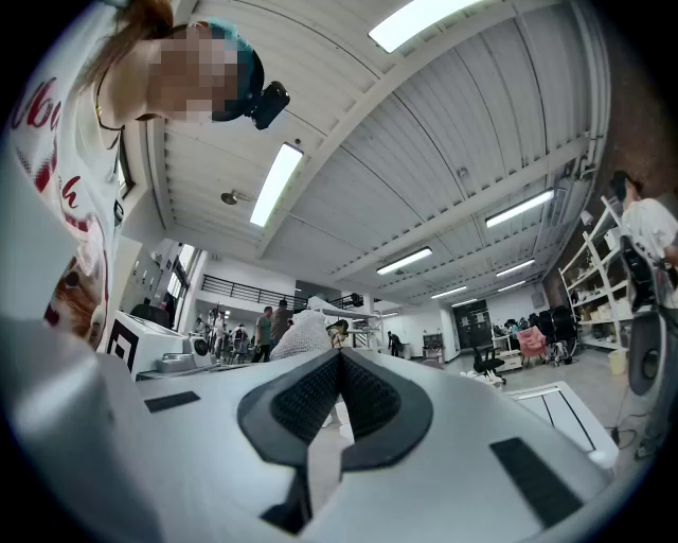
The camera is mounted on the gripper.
What's the distance from my viewpoint to point (x=363, y=208) in m? Return JSON.
Answer:
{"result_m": 2.29}
Estimate how far from the lens point (x=277, y=225) is. Give it in m. Return JSON.
Answer:
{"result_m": 2.28}
Give me the range from the camera to point (x=316, y=249). Give it in m. Return JSON.
Answer:
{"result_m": 3.30}
How far off is point (x=466, y=292) from whoever took this picture in m? Return JSON.
Answer:
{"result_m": 5.00}
What's the spatial distance between point (x=379, y=224) and point (x=316, y=249) in m? Return JSON.
Answer:
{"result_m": 1.41}
